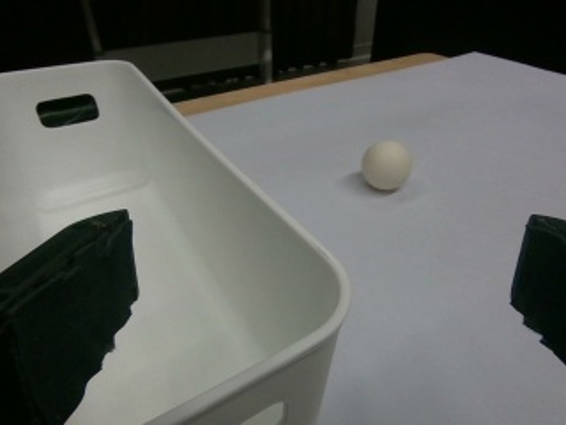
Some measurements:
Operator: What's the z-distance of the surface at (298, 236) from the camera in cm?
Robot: 12.6
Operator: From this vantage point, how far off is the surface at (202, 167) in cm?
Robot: 18.8
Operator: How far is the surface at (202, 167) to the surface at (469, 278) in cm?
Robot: 17.7
